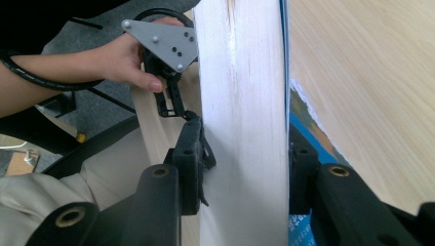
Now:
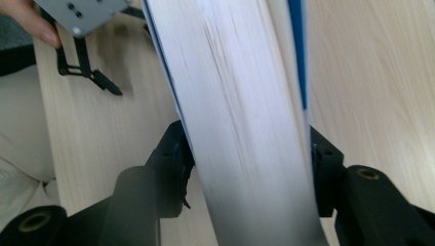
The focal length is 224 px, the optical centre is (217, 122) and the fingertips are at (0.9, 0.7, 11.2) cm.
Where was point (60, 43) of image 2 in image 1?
[162, 89]
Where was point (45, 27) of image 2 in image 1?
[152, 78]
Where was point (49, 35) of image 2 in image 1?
[156, 82]
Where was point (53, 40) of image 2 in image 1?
[159, 85]
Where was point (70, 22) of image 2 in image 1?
[175, 61]
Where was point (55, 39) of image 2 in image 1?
[160, 84]
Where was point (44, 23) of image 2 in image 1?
[151, 75]
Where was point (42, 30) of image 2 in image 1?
[150, 81]
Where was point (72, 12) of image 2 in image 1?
[175, 54]
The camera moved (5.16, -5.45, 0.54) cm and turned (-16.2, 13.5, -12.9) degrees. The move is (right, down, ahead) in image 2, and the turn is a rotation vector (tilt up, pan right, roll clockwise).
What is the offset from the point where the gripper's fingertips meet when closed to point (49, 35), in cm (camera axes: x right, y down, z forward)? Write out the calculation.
Same point in image 1: (156, 82)
Lens distortion: small
Corrected for the turn = (156, 82) rotated by (16.2, -13.5, 12.9) degrees = (105, -20)
Shift in x = 105 − 49 = 56 px
Pixels from centre = 105 − 217 = -112 px
Depth = (focal length × move right − pixels from centre × move ahead) ÷ shift = (224 × 5.16 − (-112) × 0.54) ÷ 56 = (1155.84 − (-60.48)) ÷ 56 = 1216.32 ÷ 56 = 21.7 cm
Right of the camera ≈ -16.4 cm
Down from the camera ≈ -8.6 cm
From the fingertips = (right, down, depth) − fingertips = (-16.4, -8.6, 21.7) − (0.9, 0.7, 11.2) = (-17.3, -9.3, 10.5) cm
Would closing now pinch that exact spot? no
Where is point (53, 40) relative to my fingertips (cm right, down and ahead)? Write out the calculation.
Same point in image 1: (159, 85)
Lens distortion: small
Corrected for the turn = (159, 85) rotated by (16.2, -13.5, 12.9) degrees = (108, -14)
Shift in x = 108 − 53 = 55 px
Pixels from centre = 108 − 217 = -109 px
Depth = (focal length × move right − pixels from centre × move ahead) ÷ shift = (224 × 5.16 − (-109) × 0.54) ÷ 55 = (1155.84 − (-58.86)) ÷ 55 = 1214.7 ÷ 55 = 22.1 cm
Right of the camera ≈ -16.3 cm
Down from the camera ≈ -8.3 cm
From the fingertips = (right, down, depth) − fingertips = (-16.3, -8.3, 22.1) − (0.9, 0.7, 11.2) = (-17.2, -9.0, 10.9) cm
Would closing now pinch that exact spot? no
